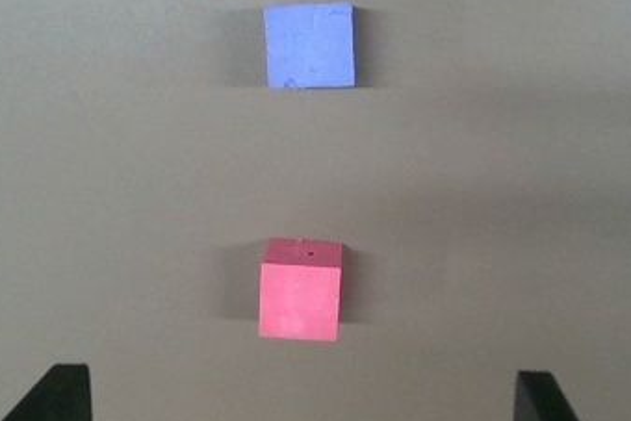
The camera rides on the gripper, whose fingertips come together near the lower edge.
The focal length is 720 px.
The side offset from the fingertips to the pinkish-red cube near [299, 269] works out to 2.7 centimetres to the left.
In the gripper's forward direction, the gap from the tips to the blue-purple cube near [309, 38] measures 35.2 centimetres.
The up/down offset of the blue-purple cube near [309, 38] from the tool axis, in the end effector's frame, is 10.3 centimetres up.
